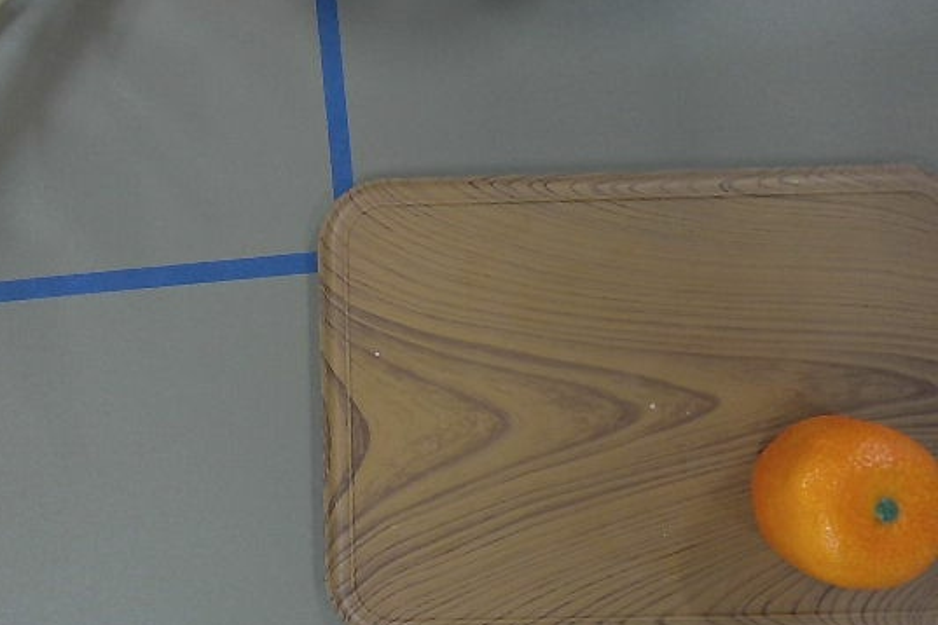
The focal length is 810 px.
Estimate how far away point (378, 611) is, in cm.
37.6
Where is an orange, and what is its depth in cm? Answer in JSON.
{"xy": [842, 487], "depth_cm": 32.5}
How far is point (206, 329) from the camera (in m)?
0.391
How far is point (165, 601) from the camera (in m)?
0.387
